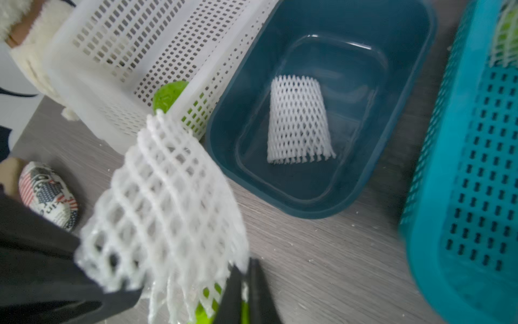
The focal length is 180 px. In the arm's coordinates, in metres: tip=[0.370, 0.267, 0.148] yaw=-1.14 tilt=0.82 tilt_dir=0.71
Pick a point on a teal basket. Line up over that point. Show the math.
Teal basket: at (459, 219)
Going straight down, the gripper lands at: (281, 245)
Offset right in the picture: about 0.170 m
Offset up in the picture: about 0.028 m
Picture right, in the arm's axes = (cos(yaw), sin(yaw)) = (cos(-1.14), sin(-1.14)) = (0.418, -0.909)
Picture up, in the arm's axes = (-sin(yaw), cos(yaw)) = (0.909, 0.418)
Move = offset right * picture right + offset up * picture up = 0.170 * (0.418, -0.909) + 0.028 * (0.909, 0.418) = (0.097, -0.143) m
Target = tip + move = (0.370, 0.267) + (0.097, -0.143) = (0.467, 0.124) m
Length of the move = sqrt(0.097^2 + (-0.143)^2) = 0.173 m
Lined up before moving (within 0.02 m)? 0.173 >= 0.02, so no
